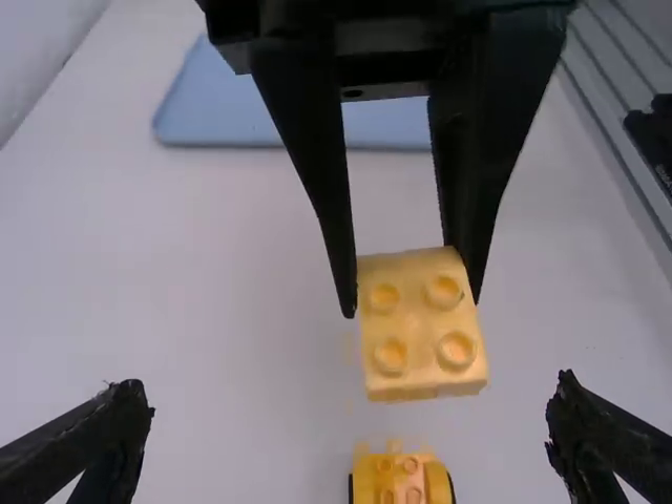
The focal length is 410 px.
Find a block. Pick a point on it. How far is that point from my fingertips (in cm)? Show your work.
Where the fingertips would meet: pixel (347, 404), depth ~ 9.5 cm
Block: pixel (423, 349), depth ~ 10.7 cm
Forward = object depth - fingertip depth = 10.7 - 9.5 = 1.2 cm
Right of the fingertips ~ 2.0 cm
Down from the fingertips ~ -1.0 cm
Straight-line distance = sqrt(forward**2 + right**2 + down**2) = sqrt(1.2**2 + 2.0**2 + (-1.0)**2) = 2.5 cm
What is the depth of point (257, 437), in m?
0.278
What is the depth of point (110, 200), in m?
0.413
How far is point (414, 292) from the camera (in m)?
0.116
